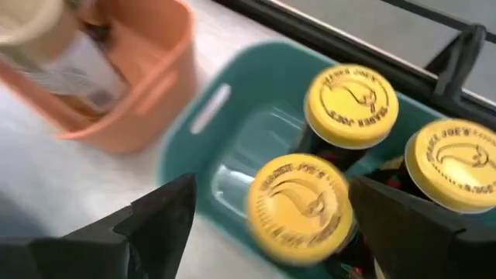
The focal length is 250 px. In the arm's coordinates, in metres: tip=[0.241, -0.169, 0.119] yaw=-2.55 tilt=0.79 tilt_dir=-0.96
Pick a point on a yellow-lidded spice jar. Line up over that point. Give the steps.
Yellow-lidded spice jar: at (298, 205)
Spot straight below the gripper: (272, 192)
Gap right in the image ≈ 0.012 m
Gap up in the image ≈ -0.007 m
Image right, in the arm's axes = (cos(yaw), sin(yaw)) = (cos(-2.55), sin(-2.55)) = (-0.830, -0.558)
Image up, in the arm's axes = (-sin(yaw), cos(yaw)) = (0.558, -0.830)
Move = gap right · image right + gap up · image up = 0.012 · (-0.830, -0.558) + (-0.007) · (0.558, -0.830) = (-0.014, -0.001) m
New position = tip + move = (0.241, -0.169) + (-0.014, -0.001) = (0.227, -0.170) m
Distance to move = √((-0.014)² + (-0.001)²) = 0.014 m
Lined up before the move (within 0.02 m)? 0.014 < 0.02, so yes
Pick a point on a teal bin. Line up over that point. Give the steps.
Teal bin: at (236, 129)
Spot straight below the gripper: (272, 192)
Gap right in the image ≈ -0.026 m
Gap up in the image ≈ 0.084 m
Image right, in the arm's axes = (cos(yaw), sin(yaw)) = (cos(-2.55), sin(-2.55)) = (-0.830, -0.558)
Image up, in the arm's axes = (-sin(yaw), cos(yaw)) = (0.558, -0.830)
Move = gap right · image right + gap up · image up = -0.026 · (-0.830, -0.558) + 0.084 · (0.558, -0.830) = (0.068, -0.055) m
New position = tip + move = (0.241, -0.169) + (0.068, -0.055) = (0.309, -0.224) m
Distance to move = √(0.068² + (-0.055)²) = 0.087 m
Lined up before the move (within 0.02 m)? 0.087 ≥ 0.02, so no
